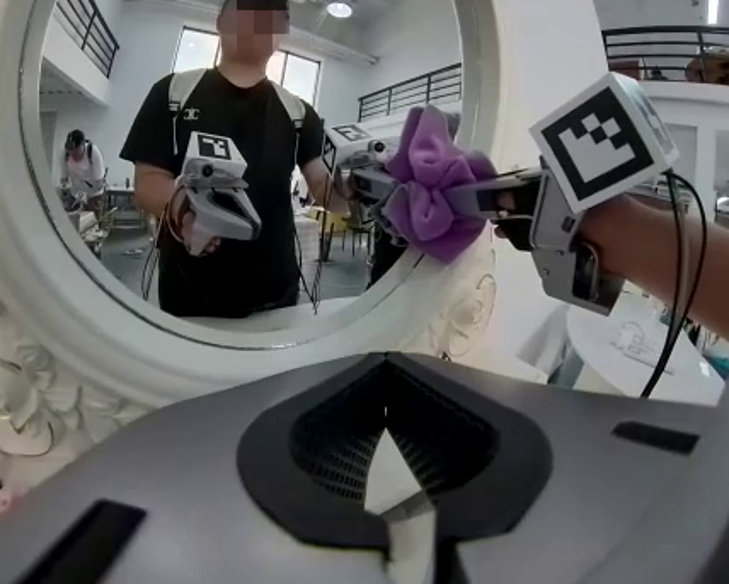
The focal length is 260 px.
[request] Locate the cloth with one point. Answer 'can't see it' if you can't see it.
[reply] (426,200)
